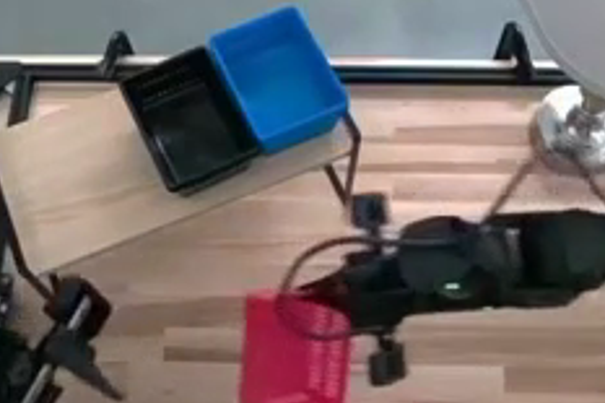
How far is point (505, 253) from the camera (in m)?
0.700
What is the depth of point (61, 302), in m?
0.688
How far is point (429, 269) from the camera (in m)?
0.664
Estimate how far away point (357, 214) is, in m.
0.773
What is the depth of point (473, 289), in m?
0.691
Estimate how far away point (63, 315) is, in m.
0.713
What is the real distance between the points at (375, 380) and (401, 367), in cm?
3.4
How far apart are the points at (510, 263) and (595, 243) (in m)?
0.073
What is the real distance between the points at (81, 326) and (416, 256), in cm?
30.5
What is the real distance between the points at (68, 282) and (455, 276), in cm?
32.2
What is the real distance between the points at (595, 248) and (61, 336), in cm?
44.8
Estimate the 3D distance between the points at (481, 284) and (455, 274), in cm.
4.8
